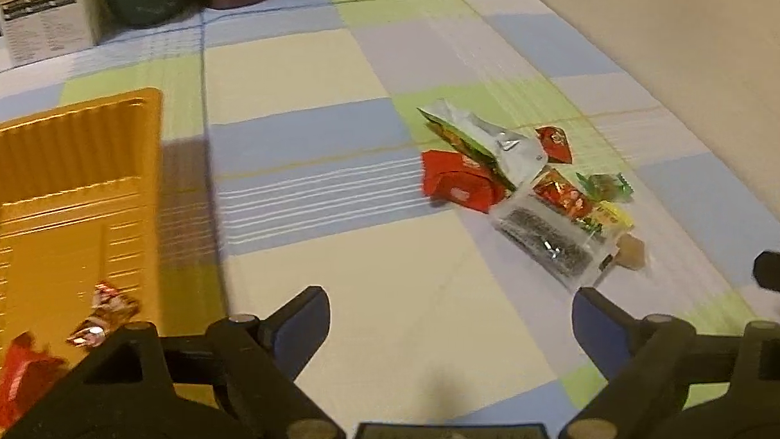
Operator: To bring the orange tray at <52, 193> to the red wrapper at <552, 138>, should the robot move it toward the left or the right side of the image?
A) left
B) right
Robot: B
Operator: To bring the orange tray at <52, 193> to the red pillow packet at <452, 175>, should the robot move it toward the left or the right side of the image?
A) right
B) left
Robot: A
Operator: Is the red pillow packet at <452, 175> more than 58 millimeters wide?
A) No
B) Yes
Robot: A
